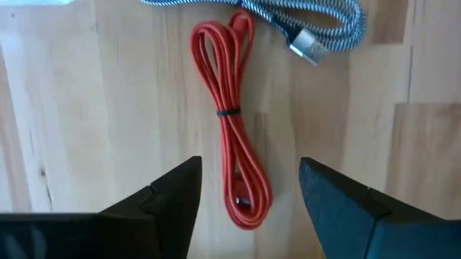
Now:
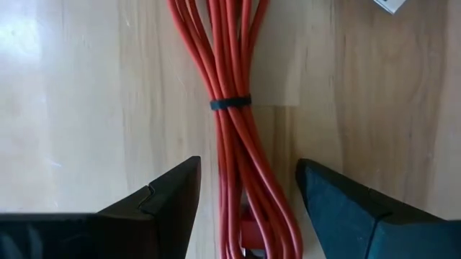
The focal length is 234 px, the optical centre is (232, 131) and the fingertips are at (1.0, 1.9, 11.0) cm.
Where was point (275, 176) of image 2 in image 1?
[255, 154]
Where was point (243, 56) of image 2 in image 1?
[235, 84]
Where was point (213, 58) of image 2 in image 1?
[219, 88]
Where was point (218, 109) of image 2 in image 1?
[221, 116]
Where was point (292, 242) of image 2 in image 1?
[266, 195]
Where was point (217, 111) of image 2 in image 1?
[221, 118]
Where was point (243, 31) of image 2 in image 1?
[235, 70]
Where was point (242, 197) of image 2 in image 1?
[236, 167]
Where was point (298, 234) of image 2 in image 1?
[270, 190]
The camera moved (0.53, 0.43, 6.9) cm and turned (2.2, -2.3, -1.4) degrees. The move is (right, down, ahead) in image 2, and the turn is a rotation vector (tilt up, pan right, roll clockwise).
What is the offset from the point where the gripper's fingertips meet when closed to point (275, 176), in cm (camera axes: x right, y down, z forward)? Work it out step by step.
In image 1: (255, 154)
Lens distortion: small
Without the rotation = (255, 154) rotated by (-2.2, 2.3, 1.4) degrees = (264, 164)
Parallax in y = 164 - 176 = -12 px
Pixels from centre = 164 - 131 = 33 px
Depth = (focal length · move down - pixels from centre · move ahead) / parallax = (234 · 0.43 - 33 · 6.9) / (-12) = (100.62 - 227.7) / (-12) = -127.08 / (-12) = 10.6 cm
Right of the camera = (x - centre x) · depth / focal length = (275 - 232) · 10.6 / 234 = 1.9 cm
Down from the camera = (y - centre y) · depth / focal length = (176 - 131) · 10.6 / 234 = 2.0 cm
Offset = (right, down, depth) - fingertips = (1.9, 2.0, 10.6) - (1.0, 1.9, 11.0) = (0.9, 0.1, -0.4) cm
Is that point where the fingertips would close? yes
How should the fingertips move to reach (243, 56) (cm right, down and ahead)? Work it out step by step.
In image 1: (235, 84)
Lens distortion: small
Without the rotation = (235, 84) rotated by (-2.2, 2.3, 1.4) degrees = (245, 93)
Parallax in y = 93 - 56 = 37 px
Pixels from centre = 93 - 131 = -38 px
Depth = (focal length · move down - pixels from centre · move ahead) / parallax = (234 · 0.43 - (-38) · 6.9) / 37 = (100.62 - (-262.2)) / 37 = 362.82 / 37 = 9.8 cm
Right of the camera = (x - centre x) · depth / focal length = (243 - 232) · 9.8 / 234 = 0.5 cm
Down from the camera = (y - centre y) · depth / focal length = (56 - 131) · 9.8 / 234 = -3.1 cm
Offset = (right, down, depth) - fingertips = (0.5, -3.1, 9.8) - (1.0, 1.9, 11.0) = (-0.5, -5.0, -1.2) cm
Is that point where the fingertips would close? no
